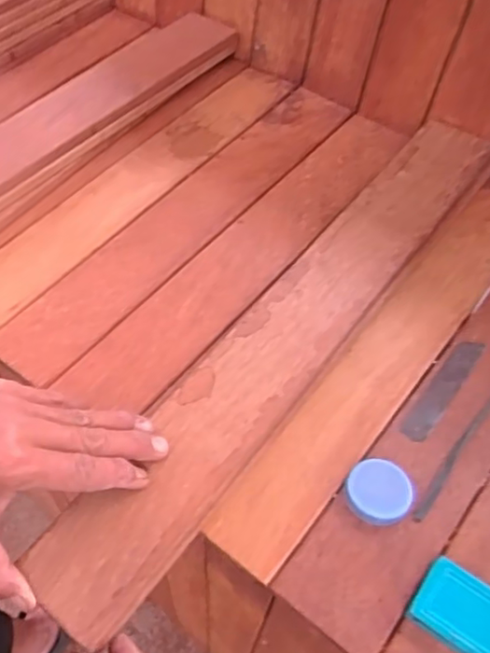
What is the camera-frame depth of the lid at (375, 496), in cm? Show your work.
Opposite edges: (344, 492), (414, 492)
Actual size parallel to the image plane ≈ 4.3 cm
Size in the image = 414 − 344 = 70 px
Focal length ≈ 600 px
Depth = focal length × actual size ÷ size in the image = 600 × 4.3 ÷ 70 = 36.9 cm
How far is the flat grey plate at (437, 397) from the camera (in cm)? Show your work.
Opposite edges: (475, 341), (406, 437)
Actual size parallel to the image plane ≈ 8.2 cm
Size in the image = √((475 − 406)² + (437 − 341)²) = 118 px
Depth = focal length × actual size ÷ size in the image = 600 × 8.2 ÷ 118 = 41.7 cm
